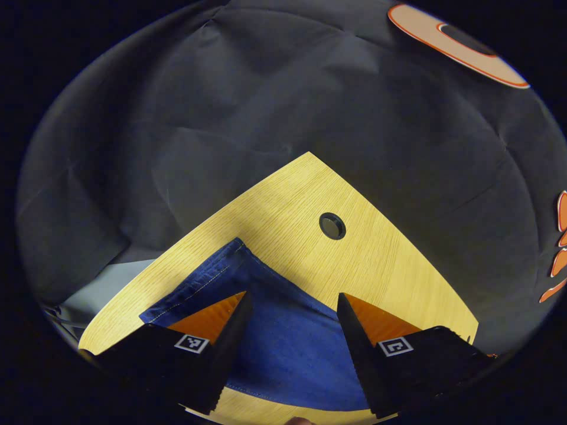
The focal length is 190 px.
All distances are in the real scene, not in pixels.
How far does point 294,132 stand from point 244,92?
0.538 ft

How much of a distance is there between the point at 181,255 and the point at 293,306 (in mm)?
163

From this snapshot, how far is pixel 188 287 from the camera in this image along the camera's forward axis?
185 millimetres

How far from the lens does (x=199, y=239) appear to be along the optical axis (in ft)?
0.76

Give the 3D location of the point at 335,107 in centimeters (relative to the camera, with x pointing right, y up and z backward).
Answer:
(9.9, 23.8, -31.1)

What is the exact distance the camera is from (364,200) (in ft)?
1.41

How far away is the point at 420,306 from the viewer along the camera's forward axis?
0.31m

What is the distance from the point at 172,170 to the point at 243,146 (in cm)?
22.9

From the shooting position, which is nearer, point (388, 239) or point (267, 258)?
point (267, 258)

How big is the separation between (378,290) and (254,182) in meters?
0.44

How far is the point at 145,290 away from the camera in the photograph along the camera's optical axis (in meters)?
0.16

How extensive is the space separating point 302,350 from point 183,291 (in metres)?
0.17

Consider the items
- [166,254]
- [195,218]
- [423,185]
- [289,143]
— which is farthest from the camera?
[195,218]

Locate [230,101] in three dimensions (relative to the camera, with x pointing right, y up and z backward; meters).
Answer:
(-0.129, 0.290, -0.356)

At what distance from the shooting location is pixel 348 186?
435mm

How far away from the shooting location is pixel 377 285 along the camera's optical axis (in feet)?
0.98

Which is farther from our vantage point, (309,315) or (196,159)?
(196,159)

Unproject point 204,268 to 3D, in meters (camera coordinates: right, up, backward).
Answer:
(-0.097, -0.077, -0.207)

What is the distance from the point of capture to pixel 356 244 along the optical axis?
1.108 ft

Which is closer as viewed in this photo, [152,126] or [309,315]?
[309,315]

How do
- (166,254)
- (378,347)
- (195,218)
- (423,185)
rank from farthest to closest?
(195,218) → (423,185) → (166,254) → (378,347)

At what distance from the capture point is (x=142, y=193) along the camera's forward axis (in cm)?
50.4

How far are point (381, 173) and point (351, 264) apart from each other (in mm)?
228
